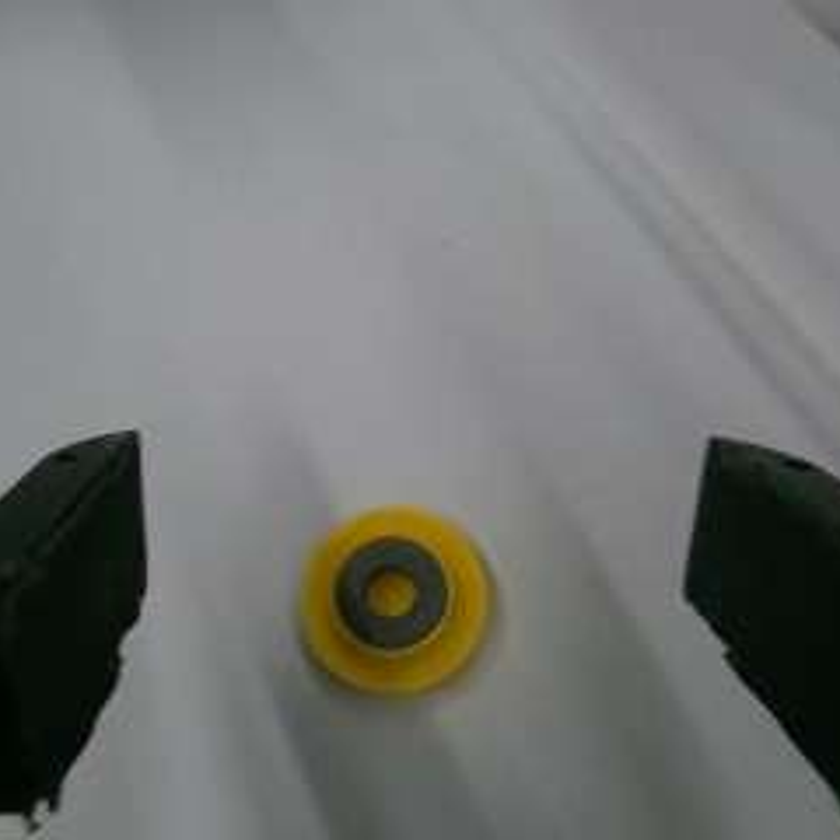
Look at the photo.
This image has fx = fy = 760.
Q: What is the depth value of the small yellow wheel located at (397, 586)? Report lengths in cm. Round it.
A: 13
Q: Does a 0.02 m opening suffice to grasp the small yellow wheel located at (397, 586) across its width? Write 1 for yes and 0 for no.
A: 0
